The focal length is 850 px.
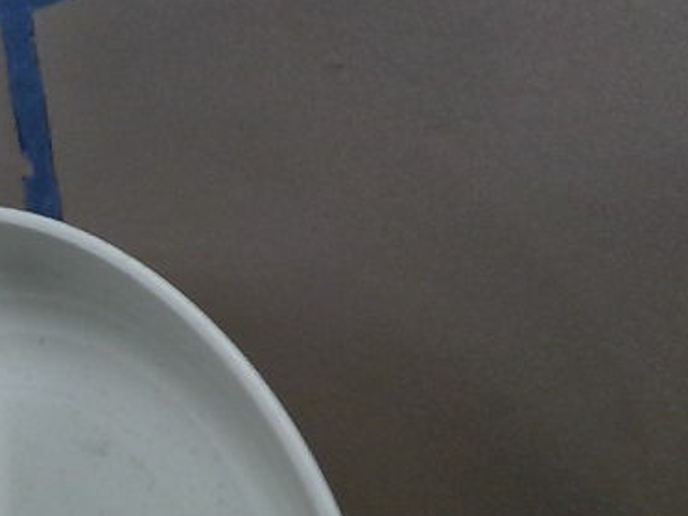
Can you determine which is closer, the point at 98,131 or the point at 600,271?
the point at 600,271

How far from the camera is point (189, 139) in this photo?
200 millimetres

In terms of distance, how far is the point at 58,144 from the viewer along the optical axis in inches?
8.26

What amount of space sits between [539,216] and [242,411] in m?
0.074

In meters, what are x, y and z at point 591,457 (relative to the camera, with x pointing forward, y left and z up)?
(0.171, -0.049, -0.040)

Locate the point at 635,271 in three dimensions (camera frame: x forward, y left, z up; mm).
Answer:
(171, -57, -3)

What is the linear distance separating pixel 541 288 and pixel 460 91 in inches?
1.78

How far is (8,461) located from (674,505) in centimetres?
14.7

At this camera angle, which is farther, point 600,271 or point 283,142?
point 283,142

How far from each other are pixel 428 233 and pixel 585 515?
0.065 metres

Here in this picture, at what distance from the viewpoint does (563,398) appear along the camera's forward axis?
17.3 cm

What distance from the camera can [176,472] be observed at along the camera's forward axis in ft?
0.608

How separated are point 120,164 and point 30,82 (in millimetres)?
35

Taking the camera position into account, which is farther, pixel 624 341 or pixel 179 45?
pixel 179 45

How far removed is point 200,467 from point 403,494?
0.145 feet

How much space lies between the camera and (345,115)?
19.0 cm

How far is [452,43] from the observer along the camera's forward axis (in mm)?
184

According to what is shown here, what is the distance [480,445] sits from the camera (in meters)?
0.177

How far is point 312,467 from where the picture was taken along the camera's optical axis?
17.1cm

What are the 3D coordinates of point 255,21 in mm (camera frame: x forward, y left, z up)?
(197, 21, 55)

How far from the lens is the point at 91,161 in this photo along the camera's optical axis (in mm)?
207
